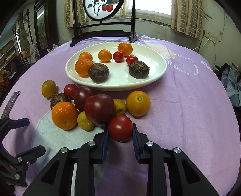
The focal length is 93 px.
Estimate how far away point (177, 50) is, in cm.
33.0
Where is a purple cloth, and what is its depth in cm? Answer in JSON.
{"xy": [188, 105], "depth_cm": 15.2}
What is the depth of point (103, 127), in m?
0.132
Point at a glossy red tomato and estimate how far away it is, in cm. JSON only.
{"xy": [120, 128], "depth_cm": 10.1}
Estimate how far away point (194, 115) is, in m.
0.137
